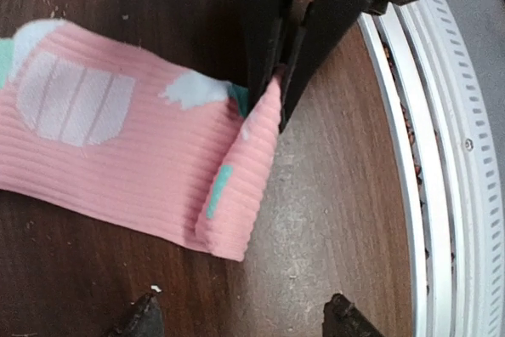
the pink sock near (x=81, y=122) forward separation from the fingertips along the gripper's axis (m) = 0.057
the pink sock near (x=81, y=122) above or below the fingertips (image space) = above
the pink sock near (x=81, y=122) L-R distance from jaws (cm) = 7.9 left
